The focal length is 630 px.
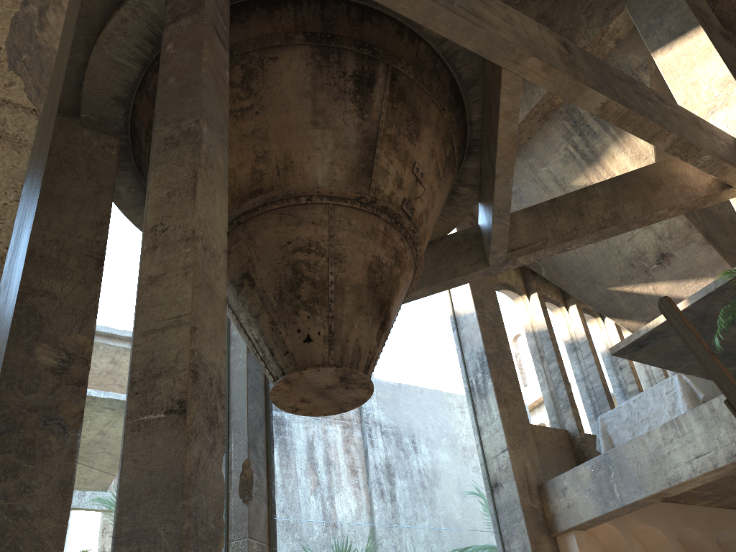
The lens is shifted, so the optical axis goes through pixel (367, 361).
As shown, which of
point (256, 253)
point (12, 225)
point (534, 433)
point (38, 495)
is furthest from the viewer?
point (534, 433)

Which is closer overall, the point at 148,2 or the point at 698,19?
the point at 148,2

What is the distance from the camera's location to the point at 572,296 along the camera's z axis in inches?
460

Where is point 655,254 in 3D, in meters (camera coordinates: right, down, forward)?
(4.45, -1.65, 9.77)

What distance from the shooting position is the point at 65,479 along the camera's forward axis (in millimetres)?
4207

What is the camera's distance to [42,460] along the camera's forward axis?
4195 millimetres

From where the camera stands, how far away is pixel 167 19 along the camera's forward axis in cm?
406

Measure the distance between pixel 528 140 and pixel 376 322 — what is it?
267 inches

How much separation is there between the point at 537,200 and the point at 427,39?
226 inches

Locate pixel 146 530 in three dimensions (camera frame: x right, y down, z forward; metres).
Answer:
(-0.83, 0.63, 2.36)

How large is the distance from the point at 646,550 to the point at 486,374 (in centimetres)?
353

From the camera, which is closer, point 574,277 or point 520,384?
point 574,277

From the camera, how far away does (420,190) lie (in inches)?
214

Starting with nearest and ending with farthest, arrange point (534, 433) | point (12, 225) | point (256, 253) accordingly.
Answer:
point (12, 225)
point (256, 253)
point (534, 433)

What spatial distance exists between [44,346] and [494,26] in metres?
4.14

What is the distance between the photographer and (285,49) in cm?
491

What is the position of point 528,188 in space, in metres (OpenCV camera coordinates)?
(2.71, -2.92, 10.67)

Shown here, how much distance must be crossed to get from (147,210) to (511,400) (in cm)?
722

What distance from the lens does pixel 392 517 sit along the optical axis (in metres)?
50.6

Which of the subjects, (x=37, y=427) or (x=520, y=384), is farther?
(x=520, y=384)

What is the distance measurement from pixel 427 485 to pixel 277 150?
49.7m

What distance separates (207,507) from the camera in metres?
2.51

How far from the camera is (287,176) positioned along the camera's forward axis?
4845 mm
